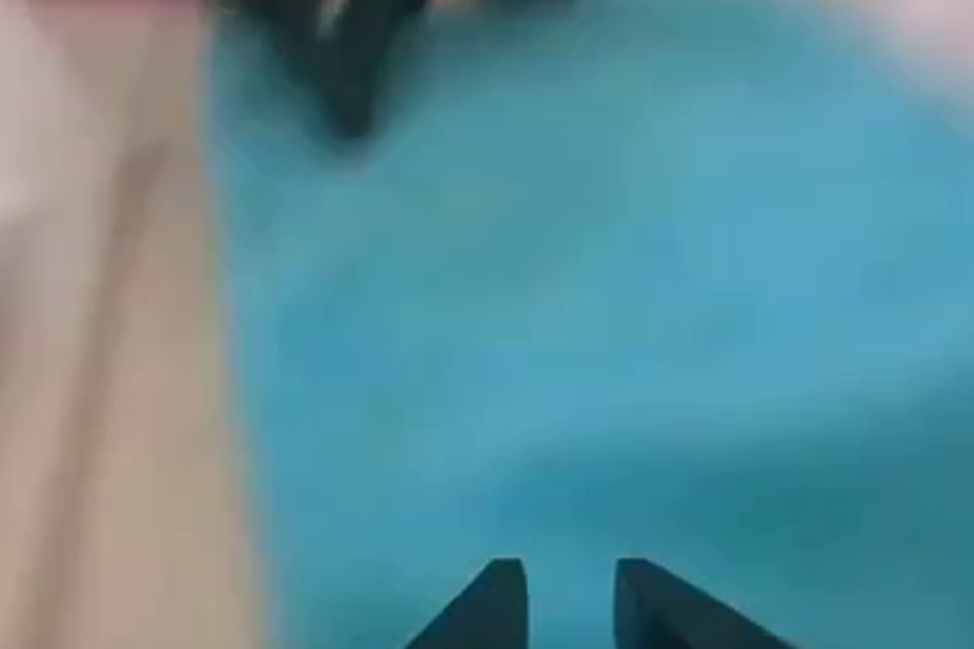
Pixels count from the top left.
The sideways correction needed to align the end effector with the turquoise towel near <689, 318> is 3.3 centimetres to the right.
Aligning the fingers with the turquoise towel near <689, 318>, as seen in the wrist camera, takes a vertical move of 1.6 centimetres up.
